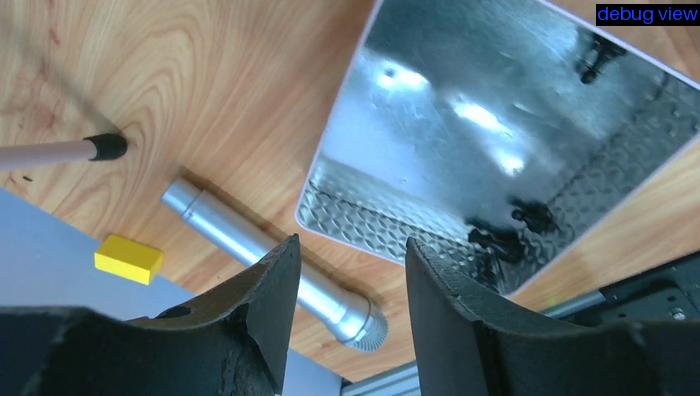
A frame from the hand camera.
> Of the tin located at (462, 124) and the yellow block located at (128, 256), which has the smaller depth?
the tin
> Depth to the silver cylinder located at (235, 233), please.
0.286 metres
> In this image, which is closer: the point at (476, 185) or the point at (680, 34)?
the point at (680, 34)
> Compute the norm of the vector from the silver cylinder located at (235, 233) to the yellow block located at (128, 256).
0.127 metres
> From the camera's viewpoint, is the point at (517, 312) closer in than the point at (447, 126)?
yes
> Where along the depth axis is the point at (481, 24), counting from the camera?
0.195 metres
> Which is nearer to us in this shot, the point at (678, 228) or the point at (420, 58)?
the point at (420, 58)
